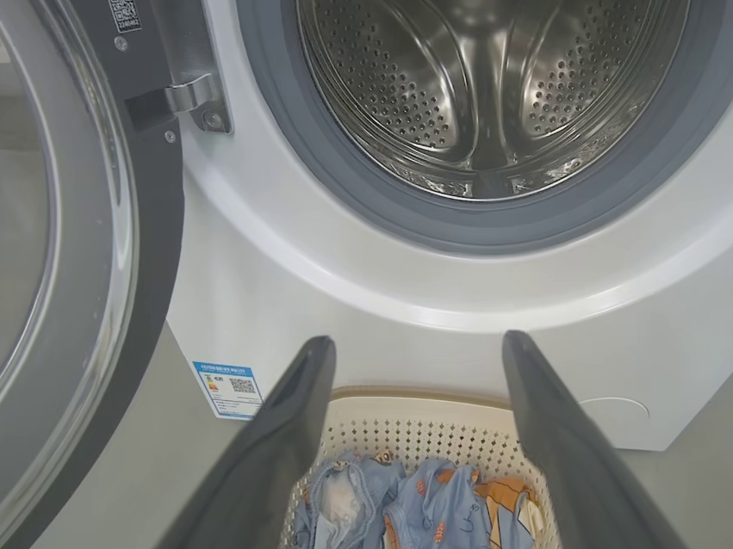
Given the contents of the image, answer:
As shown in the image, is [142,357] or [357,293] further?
[357,293]

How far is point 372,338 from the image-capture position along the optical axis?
1.404 ft

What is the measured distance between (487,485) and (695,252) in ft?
1.039

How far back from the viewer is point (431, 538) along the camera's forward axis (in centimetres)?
41.1

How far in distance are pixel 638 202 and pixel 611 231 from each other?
0.104ft

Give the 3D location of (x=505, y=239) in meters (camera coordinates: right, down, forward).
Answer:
(0.118, -0.030, 0.353)

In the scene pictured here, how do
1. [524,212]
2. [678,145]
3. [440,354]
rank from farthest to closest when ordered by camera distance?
[440,354] → [524,212] → [678,145]

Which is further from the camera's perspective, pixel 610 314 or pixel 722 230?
pixel 610 314

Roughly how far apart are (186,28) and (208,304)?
0.244m

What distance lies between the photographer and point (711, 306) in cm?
33.7

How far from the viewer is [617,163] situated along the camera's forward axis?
30.6cm

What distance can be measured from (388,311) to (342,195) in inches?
4.78

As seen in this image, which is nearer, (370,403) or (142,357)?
(142,357)

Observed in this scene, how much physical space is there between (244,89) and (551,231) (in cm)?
25.6

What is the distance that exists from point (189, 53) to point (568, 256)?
12.52 inches

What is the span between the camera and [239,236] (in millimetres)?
370

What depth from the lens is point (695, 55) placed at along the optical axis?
0.810ft

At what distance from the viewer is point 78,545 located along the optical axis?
1.576 ft

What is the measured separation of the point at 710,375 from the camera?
15.43 inches

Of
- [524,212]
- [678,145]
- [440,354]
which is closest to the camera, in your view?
[678,145]

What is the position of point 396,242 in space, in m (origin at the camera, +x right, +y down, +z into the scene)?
(0.026, -0.028, 0.372)

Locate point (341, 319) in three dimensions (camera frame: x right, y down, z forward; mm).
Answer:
(-23, 43, 416)

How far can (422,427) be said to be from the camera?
0.472m
